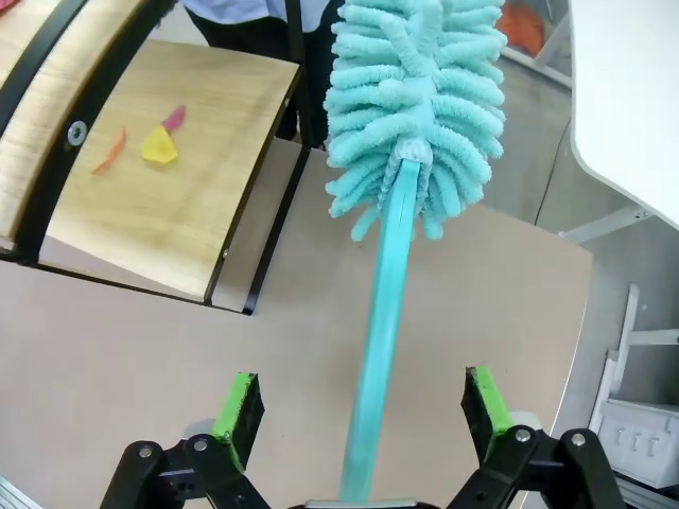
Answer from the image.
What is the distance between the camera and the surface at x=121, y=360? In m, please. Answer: 0.393
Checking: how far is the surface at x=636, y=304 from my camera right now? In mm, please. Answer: 1299
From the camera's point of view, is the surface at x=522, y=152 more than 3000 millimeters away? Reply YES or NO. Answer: NO
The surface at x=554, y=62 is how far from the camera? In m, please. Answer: 1.499
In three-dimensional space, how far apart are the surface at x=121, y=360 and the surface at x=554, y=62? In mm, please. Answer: 2055
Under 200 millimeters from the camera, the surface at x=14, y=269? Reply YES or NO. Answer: NO
